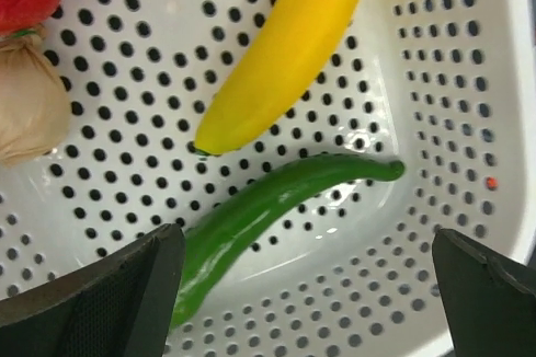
**Would the left-right distance between the beige egg at pixel (11, 113) and the yellow banana start shrinking if the beige egg at pixel (11, 113) rolled toward the left of the picture? Format: JSON**
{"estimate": "no"}

**If this picture were rotated 90 degrees counterclockwise, which of the green chili pepper at pixel (296, 195) or the yellow banana would be further left? Format: JSON**
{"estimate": "the yellow banana"}

**Would pushing the yellow banana to the right, as seen from the camera, move it toward the beige egg at pixel (11, 113)? Format: JSON**
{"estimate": "no"}

